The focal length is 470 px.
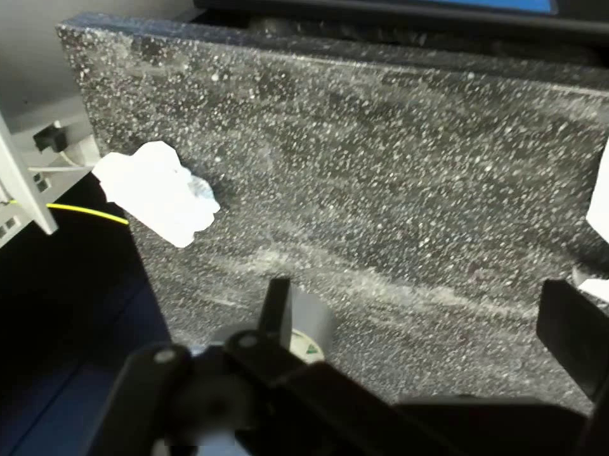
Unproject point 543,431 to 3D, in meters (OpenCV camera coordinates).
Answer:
(0.045, 0.038, 0.085)

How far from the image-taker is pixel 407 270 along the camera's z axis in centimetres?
40.9

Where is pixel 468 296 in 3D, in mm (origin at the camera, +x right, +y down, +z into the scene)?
(146, 61, 406)

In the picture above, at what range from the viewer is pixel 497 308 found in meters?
0.40

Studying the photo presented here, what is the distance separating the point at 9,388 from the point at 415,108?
82.4 cm

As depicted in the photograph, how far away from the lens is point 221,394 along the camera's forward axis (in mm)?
111

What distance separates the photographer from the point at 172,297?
55.8 centimetres

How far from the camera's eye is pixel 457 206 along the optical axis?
1.148ft

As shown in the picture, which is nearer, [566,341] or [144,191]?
[566,341]

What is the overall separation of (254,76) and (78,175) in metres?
0.65

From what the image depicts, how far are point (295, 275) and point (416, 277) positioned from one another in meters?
0.12

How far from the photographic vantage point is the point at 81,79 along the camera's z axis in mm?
387

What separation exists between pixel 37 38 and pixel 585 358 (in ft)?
2.55

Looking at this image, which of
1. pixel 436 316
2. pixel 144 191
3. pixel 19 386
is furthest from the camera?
pixel 19 386

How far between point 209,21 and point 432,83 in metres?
0.29

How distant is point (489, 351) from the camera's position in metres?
0.44

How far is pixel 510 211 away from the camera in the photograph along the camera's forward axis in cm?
33.7

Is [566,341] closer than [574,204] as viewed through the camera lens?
Yes

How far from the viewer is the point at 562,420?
0.287ft

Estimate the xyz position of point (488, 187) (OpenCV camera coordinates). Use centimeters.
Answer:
(13.3, -3.0, 33.0)

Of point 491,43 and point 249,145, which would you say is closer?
point 249,145

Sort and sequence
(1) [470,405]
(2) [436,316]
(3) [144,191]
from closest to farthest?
(1) [470,405], (3) [144,191], (2) [436,316]

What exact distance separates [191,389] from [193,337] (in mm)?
521
